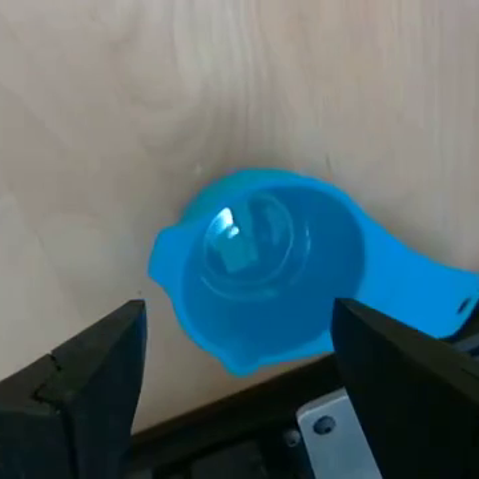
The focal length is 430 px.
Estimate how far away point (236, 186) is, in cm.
12.6
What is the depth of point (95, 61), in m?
0.130
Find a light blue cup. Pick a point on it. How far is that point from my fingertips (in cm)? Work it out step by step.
Where the fingertips would meet: at (238, 316), depth ≈ 10.9 cm
Light blue cup: at (268, 268), depth ≈ 16.5 cm
Ahead = object depth − fingertip depth = 16.5 − 10.9 = 5.6 cm
Right of the fingertips ≈ 1.7 cm
Down from the fingertips ≈ -0.9 cm
Straight-line distance = √(ahead² + right² + down²) = √(5.6² + 1.7² + (-0.9)²) = 5.9 cm
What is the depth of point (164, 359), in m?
0.179
